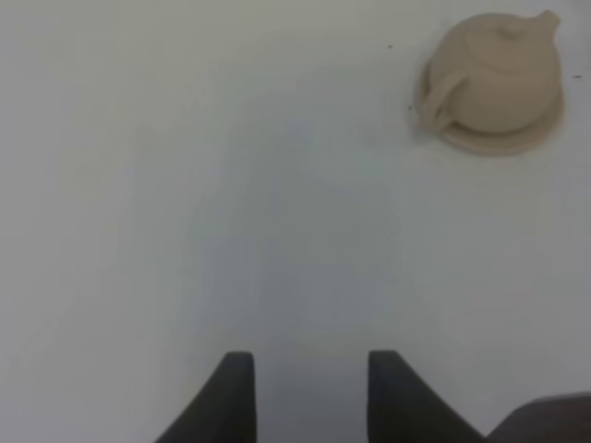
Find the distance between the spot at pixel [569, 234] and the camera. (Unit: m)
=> around 0.376 meters
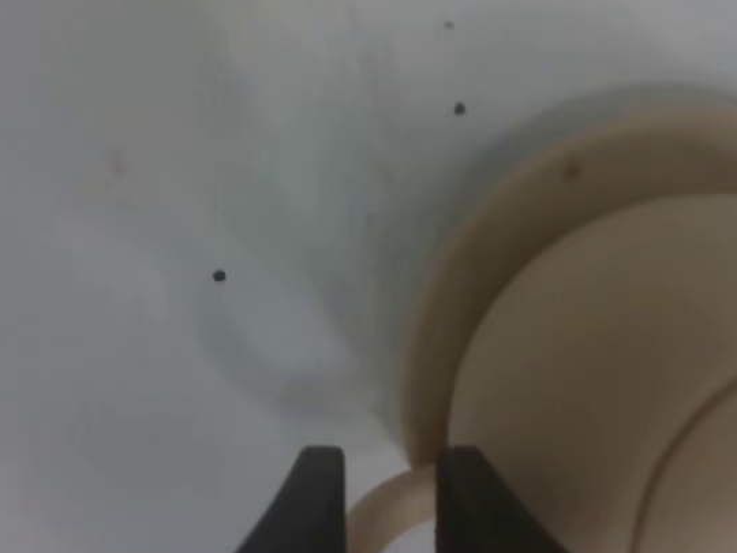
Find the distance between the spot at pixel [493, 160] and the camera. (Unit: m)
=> around 0.157 meters
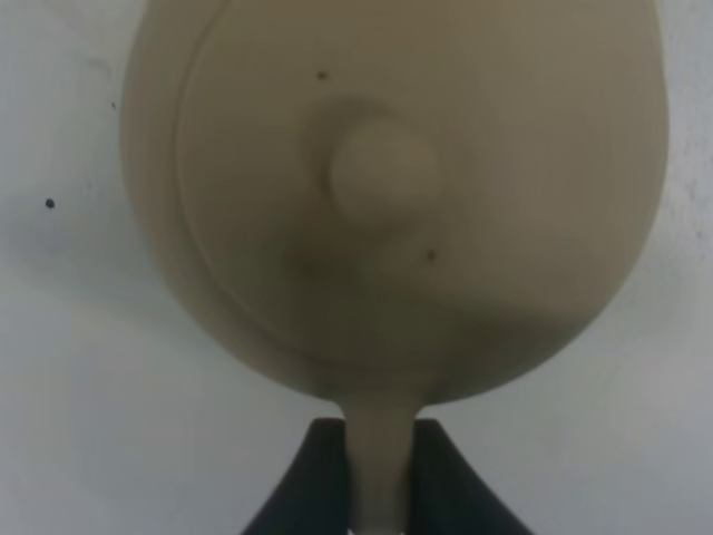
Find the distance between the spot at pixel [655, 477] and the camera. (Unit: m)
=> around 0.177 meters
